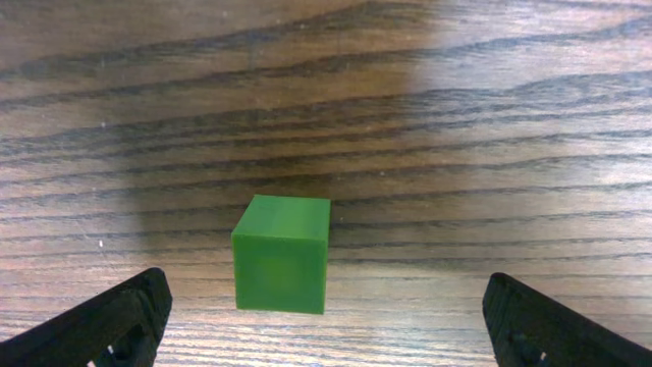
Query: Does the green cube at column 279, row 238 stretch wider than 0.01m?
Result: Yes
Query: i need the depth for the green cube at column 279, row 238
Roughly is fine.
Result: 0.09m
